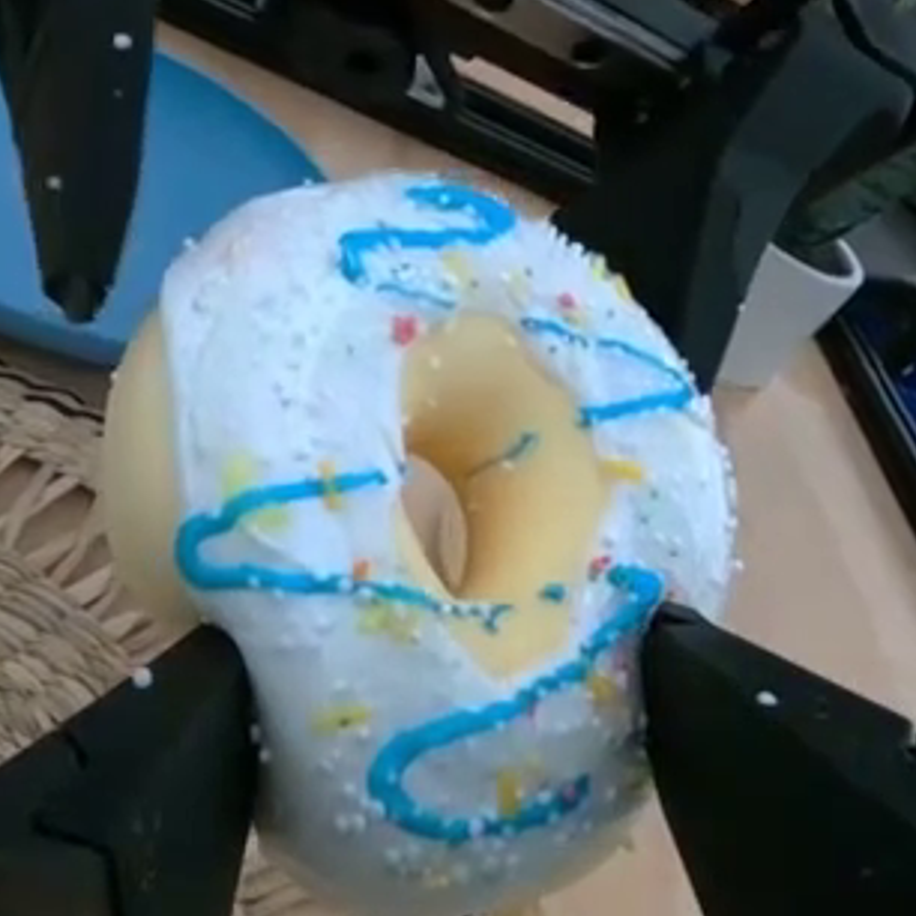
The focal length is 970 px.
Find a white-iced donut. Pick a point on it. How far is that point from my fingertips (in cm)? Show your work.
Where the fingertips would meet: at (452, 644), depth: about 10.9 cm
White-iced donut: at (390, 324), depth: about 10.4 cm
Ahead = object depth - fingertip depth = 10.4 - 10.9 = -0.5 cm
Right of the fingertips: about -0.7 cm
Down from the fingertips: about -3.5 cm
Distance = sqrt(ahead^2 + right^2 + down^2) = sqrt((-0.5)^2 + (-0.7)^2 + (-3.5)^2) = 3.6 cm
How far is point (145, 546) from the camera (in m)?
0.095
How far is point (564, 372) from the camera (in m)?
0.109
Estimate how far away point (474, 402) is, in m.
0.111
